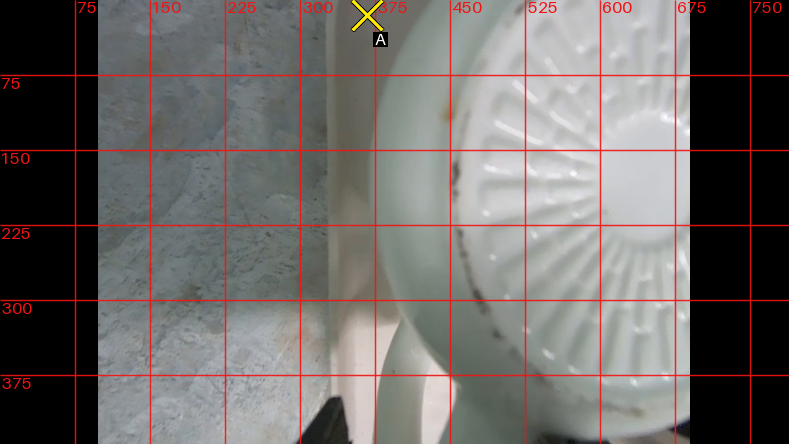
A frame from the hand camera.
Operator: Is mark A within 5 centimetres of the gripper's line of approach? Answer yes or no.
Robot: No
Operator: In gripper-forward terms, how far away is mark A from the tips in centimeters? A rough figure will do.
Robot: 9
